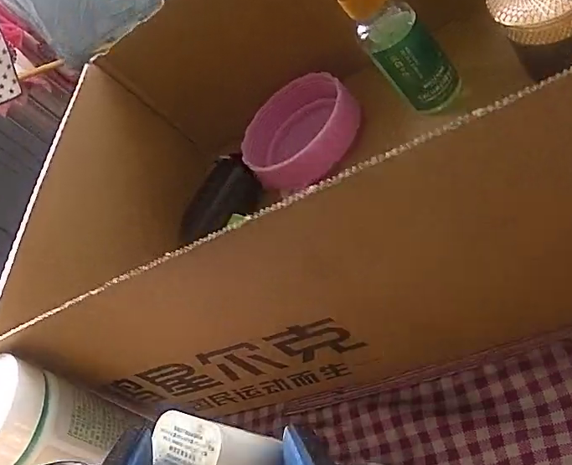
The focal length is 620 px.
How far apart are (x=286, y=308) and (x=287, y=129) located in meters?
0.181

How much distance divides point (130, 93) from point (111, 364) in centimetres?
20.2

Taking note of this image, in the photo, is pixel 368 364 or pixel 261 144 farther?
pixel 261 144

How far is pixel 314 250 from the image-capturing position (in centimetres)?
17.3

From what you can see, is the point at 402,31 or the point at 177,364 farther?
the point at 402,31

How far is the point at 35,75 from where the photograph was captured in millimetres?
1674

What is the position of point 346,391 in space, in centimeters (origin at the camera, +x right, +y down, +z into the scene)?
(2.5, 6.3, 24.6)

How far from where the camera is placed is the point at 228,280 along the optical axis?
18.7cm

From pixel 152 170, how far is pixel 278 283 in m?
0.206

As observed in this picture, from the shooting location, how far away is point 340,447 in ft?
0.762

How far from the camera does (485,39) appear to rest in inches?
11.98

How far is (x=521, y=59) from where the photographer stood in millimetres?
259

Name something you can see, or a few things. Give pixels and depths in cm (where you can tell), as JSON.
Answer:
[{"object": "charger", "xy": [213, 460], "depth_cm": 12.4}, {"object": "white bottle", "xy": [22, 415], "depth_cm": 21.6}, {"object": "gold-lidded jar", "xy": [548, 5], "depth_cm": 22.6}, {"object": "pink cap", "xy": [302, 131]}, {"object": "green dropper bottle", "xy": [398, 38], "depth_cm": 26.8}, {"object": "open cardboard box", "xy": [472, 255], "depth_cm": 17.0}]

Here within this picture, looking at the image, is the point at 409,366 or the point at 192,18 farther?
the point at 192,18

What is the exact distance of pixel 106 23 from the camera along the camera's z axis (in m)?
1.673

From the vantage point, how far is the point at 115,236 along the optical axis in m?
0.327

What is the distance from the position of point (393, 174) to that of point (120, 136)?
9.88 inches

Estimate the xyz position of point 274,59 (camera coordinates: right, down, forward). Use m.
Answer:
(-0.005, -0.102, 0.360)
